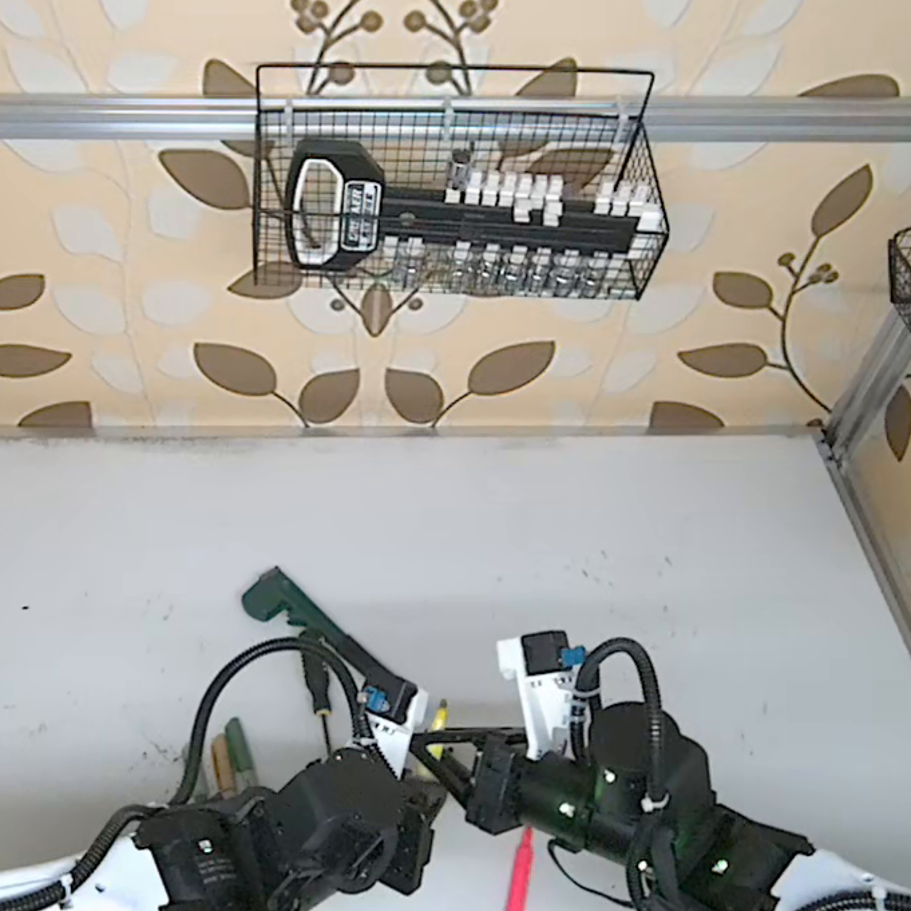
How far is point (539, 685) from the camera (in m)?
0.723
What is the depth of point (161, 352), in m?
1.172
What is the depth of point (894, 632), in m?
1.042
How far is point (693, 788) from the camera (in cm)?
60.5
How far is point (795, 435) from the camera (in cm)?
122.9
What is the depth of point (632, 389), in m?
1.210
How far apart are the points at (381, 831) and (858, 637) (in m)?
0.713
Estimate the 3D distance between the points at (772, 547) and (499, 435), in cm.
33.9
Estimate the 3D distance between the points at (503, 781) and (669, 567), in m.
0.511
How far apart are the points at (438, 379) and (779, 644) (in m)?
0.487
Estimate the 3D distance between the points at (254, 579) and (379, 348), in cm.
31.8
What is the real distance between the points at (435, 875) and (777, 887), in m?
0.349
